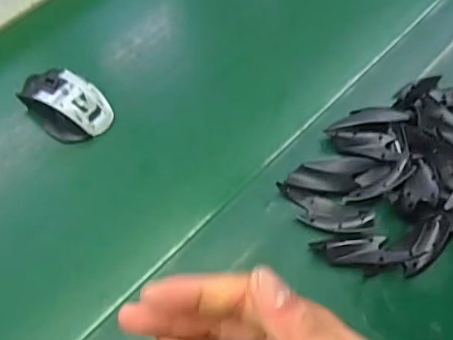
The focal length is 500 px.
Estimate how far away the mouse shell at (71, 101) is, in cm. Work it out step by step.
Opposite edges: (34, 73), (98, 136)
Actual size ≈ 10.2 cm
Apparent size = √((98 − 34)² + (136 − 73)²) = 90 px
Depth = focal length × actual size ÷ apparent size = 500 × 10.2 ÷ 90 = 56.7 cm
